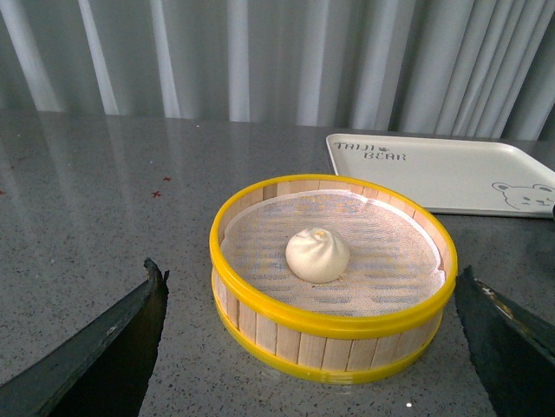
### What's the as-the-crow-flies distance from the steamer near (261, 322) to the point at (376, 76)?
Around 61.5 centimetres

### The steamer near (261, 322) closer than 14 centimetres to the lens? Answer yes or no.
No

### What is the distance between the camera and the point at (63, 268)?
Around 34.6 centimetres

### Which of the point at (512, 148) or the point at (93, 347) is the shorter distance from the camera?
The point at (93, 347)

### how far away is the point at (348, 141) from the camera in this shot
Around 69.4 centimetres

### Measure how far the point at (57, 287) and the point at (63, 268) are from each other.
Around 2.7 centimetres

